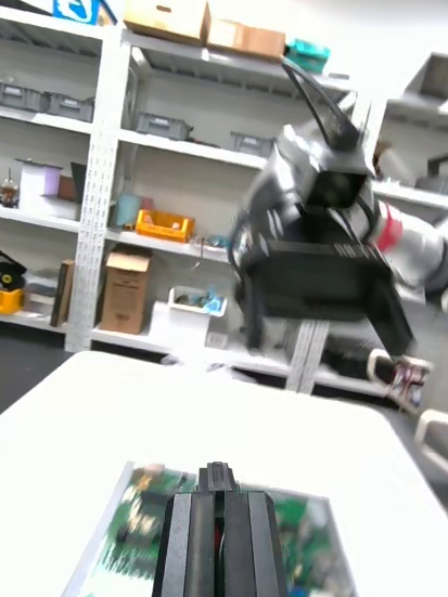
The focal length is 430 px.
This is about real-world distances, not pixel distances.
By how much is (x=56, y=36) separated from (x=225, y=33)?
985 millimetres

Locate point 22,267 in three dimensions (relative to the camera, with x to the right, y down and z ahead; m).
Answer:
(-1.278, -0.198, 2.714)

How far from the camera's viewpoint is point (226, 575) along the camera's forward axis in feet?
0.264

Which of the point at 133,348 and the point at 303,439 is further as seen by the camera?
the point at 133,348

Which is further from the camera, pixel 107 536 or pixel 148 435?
pixel 148 435

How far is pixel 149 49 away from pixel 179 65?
27.3 cm

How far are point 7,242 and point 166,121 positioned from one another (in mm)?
1378

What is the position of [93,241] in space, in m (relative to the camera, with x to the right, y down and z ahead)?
(-0.757, -0.334, 2.500)

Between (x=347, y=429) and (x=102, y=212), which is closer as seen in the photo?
(x=347, y=429)

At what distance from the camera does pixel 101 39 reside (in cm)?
232.3

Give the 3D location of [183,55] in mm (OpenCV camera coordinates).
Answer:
(-219, -1329, 2356)

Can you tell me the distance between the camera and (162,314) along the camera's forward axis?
2639 millimetres

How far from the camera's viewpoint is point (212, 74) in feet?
8.570

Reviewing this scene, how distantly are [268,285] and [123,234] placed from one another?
231.5 centimetres

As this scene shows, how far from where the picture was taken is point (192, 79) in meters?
2.782

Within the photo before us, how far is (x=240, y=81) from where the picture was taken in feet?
8.689

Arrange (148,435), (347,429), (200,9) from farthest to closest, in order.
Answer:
1. (200,9)
2. (347,429)
3. (148,435)

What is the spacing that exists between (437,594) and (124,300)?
231.7 centimetres

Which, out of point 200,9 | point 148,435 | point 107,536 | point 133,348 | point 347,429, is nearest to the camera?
point 107,536

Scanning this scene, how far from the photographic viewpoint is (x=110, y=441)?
26.51 inches

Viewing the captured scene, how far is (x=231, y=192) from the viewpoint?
2.846m

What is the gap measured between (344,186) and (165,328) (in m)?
2.426

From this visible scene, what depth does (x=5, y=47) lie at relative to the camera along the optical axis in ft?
9.052
